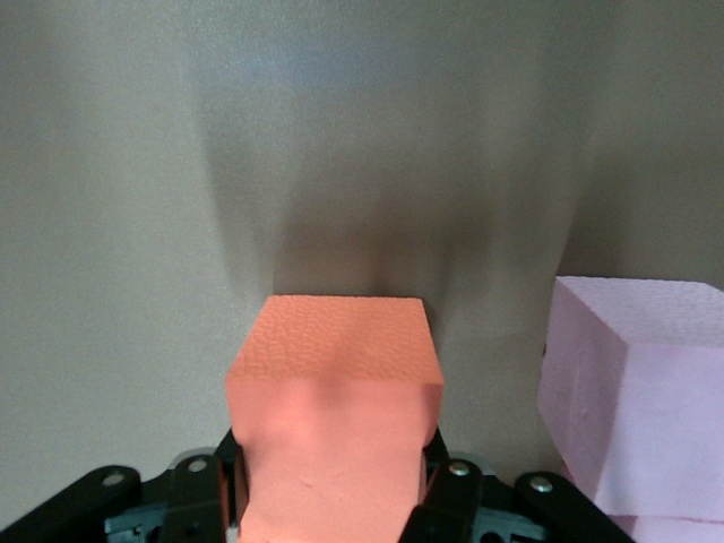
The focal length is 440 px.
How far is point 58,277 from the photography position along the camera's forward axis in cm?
17.0

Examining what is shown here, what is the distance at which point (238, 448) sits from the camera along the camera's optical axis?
128mm

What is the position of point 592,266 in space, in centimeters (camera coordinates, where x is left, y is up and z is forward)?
(-9.1, 0.4, 17.4)

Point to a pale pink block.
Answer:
(634, 396)

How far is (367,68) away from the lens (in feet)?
0.491

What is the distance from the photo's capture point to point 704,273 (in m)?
0.176

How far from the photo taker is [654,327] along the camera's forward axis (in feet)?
0.431

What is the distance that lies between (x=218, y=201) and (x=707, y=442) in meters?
0.178

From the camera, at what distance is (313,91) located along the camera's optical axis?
0.497 ft

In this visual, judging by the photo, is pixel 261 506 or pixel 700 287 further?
pixel 700 287

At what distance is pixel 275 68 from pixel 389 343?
0.328 ft

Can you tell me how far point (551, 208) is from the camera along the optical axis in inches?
6.56

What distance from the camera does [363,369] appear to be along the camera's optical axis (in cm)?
12.0

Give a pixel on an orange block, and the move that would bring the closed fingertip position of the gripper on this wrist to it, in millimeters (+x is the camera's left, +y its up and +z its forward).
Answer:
(336, 434), offset (-2, 18, -43)

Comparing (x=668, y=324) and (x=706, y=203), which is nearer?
(x=668, y=324)

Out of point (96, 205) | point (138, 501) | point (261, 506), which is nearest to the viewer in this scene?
point (138, 501)

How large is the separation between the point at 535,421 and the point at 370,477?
103mm

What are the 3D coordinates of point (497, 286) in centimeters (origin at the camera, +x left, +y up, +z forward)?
(-5.3, -0.4, 17.6)
